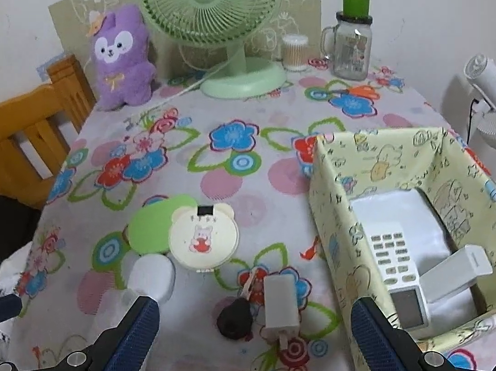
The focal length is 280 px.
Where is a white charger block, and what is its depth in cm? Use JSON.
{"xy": [280, 293], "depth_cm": 22.2}
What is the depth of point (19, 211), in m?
0.69
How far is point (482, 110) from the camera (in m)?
0.55
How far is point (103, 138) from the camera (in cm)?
45.9
